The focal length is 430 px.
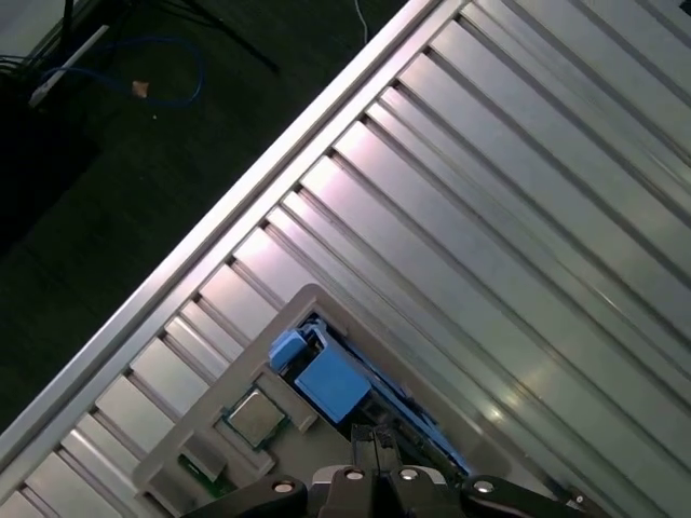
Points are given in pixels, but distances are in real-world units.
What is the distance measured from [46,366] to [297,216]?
3.733 ft

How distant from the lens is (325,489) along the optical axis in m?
0.11

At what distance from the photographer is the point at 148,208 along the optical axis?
116.2cm

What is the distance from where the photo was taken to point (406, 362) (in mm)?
341

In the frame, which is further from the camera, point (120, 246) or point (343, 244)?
point (120, 246)

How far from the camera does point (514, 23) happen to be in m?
0.36

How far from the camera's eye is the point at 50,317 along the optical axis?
1.14 m

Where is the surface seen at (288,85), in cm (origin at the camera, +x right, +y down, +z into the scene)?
(-15.9, -49.6, 118.5)

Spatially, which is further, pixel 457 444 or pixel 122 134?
pixel 122 134

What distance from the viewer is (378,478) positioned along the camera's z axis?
0.374 ft

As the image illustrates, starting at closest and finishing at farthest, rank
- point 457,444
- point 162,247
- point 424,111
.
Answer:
point 457,444, point 424,111, point 162,247

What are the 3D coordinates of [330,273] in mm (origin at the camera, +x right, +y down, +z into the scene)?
(-12, 8, 343)

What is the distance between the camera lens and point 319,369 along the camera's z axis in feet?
0.59

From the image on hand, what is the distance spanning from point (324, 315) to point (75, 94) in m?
1.24

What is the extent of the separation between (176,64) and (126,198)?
40.3 centimetres

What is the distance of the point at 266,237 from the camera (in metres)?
0.34

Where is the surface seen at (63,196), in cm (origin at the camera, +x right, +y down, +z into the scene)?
(-77.7, -18.4, 116.2)

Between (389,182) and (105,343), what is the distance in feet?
0.85

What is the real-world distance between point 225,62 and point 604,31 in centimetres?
107.5

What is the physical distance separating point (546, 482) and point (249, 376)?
0.25 meters

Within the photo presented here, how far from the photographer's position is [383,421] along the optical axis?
0.18 metres

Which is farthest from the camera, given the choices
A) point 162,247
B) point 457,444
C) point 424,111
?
point 162,247

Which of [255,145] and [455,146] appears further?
[255,145]
